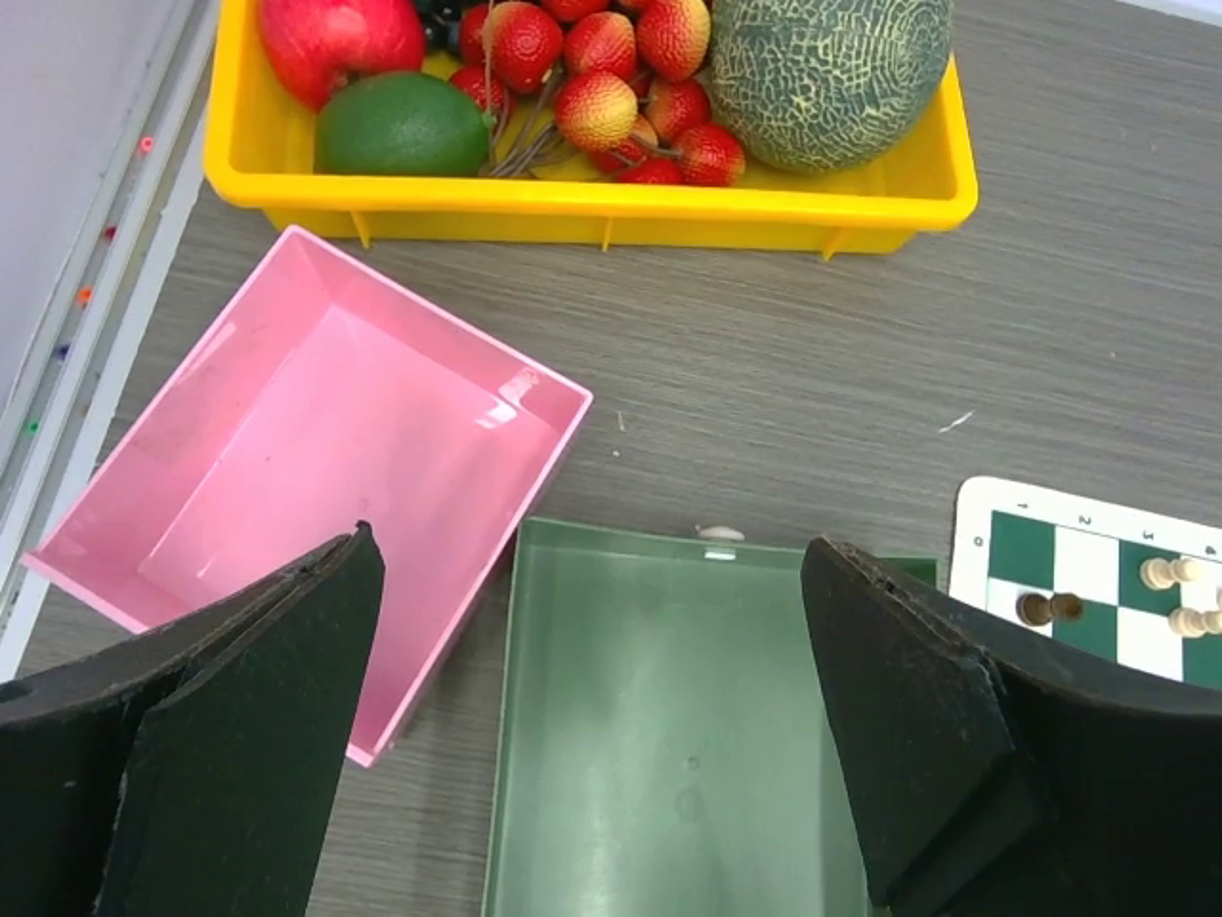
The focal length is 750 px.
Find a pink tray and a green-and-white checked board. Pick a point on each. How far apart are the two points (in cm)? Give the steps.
Pink tray: pixel (337, 402), depth ≈ 37.7 cm
Green-and-white checked board: pixel (1024, 539), depth ≈ 39.8 cm
Difference in the image plane ≈ 36.6 cm
Depth difference = 39.8 - 37.7 = 2.1 cm
Distance = sqrt(difference in the image plane^2 + depth difference^2) = sqrt(36.6^2 + 2.1^2) = 36.7 cm
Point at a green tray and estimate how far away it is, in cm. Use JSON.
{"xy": [673, 784], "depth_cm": 34.8}
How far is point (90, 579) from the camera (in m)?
0.288
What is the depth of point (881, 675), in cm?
11.1
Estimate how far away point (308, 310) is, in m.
0.368
